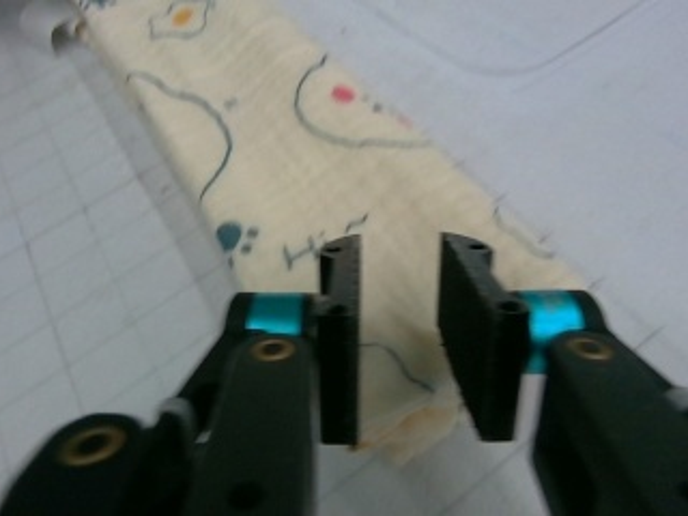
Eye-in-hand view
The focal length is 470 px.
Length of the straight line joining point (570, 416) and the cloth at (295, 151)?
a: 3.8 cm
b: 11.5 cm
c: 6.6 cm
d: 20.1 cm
b
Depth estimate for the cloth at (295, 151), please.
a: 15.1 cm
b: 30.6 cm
a
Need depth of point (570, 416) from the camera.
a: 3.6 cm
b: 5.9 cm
b
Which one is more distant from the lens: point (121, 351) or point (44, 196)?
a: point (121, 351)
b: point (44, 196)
b
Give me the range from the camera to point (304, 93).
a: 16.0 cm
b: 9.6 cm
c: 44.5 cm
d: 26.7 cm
a
